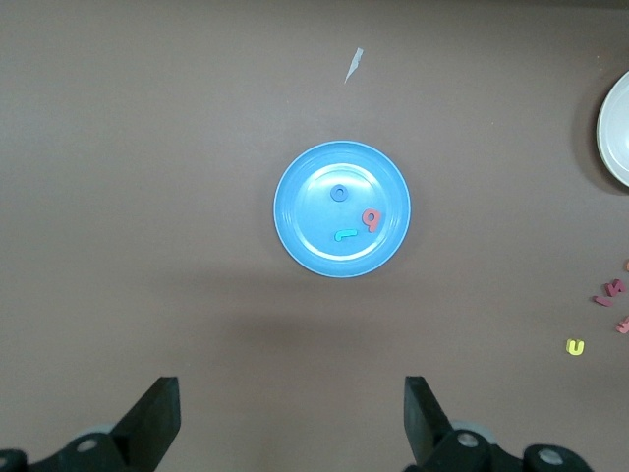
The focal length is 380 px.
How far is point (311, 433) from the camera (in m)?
0.62
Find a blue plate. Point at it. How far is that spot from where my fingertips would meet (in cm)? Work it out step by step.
Where the fingertips would meet: at (293, 384), depth ≈ 16.4 cm
Blue plate: at (341, 206), depth ≈ 57.0 cm
Ahead = object depth - fingertip depth = 57.0 - 16.4 = 40.6 cm
Right of the fingertips ≈ 4.6 cm
Down from the fingertips ≈ -11.2 cm
Distance = √(ahead² + right² + down²) = √(40.6² + 4.6² + (-11.2)²) = 42.4 cm
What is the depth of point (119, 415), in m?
0.60
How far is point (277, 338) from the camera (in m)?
0.60
